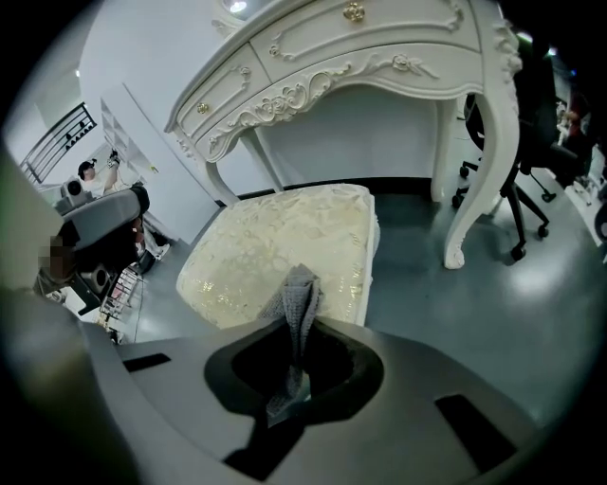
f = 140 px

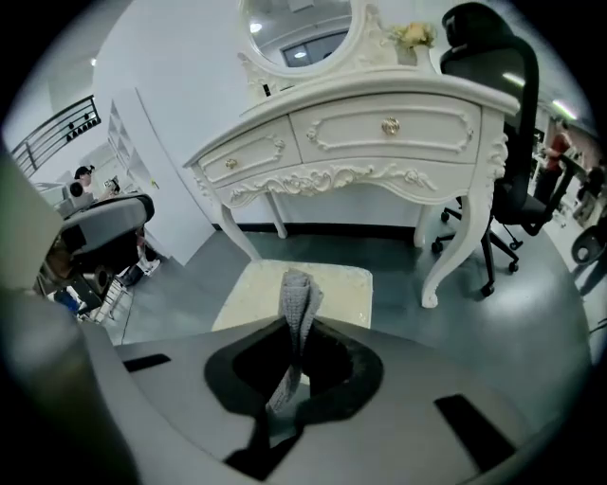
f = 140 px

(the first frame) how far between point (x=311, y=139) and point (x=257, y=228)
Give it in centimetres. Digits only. 69.5
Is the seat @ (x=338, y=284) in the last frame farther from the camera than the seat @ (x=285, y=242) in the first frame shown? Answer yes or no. yes
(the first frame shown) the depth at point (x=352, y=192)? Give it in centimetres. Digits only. 17.9
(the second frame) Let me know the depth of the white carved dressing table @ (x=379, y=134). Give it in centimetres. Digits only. 21.0
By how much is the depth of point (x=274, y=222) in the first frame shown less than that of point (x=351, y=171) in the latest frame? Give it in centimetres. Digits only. 9.2
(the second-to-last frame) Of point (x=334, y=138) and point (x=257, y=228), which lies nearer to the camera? point (x=257, y=228)
